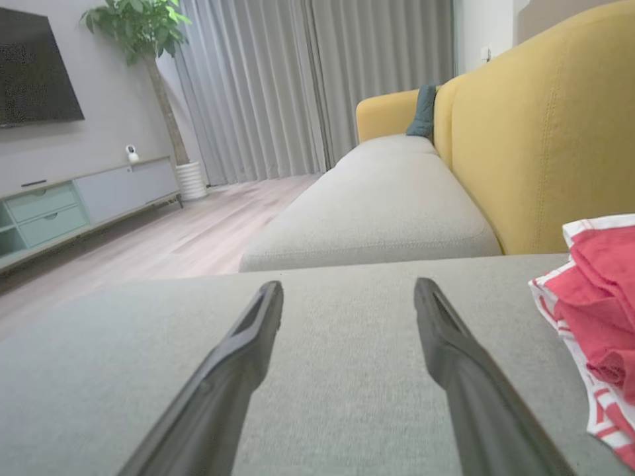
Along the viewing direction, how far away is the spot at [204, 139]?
About 4.13 m from the camera.
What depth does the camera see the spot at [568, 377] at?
I'd estimate 0.21 m.
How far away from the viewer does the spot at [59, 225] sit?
Depth: 2.14 m.
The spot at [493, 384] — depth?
0.06 m, roughly.
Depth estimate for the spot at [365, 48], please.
Close to 3.43 m.
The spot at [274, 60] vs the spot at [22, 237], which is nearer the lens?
I'd say the spot at [22, 237].
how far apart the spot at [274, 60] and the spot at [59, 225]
My estimate is 2.63 m.
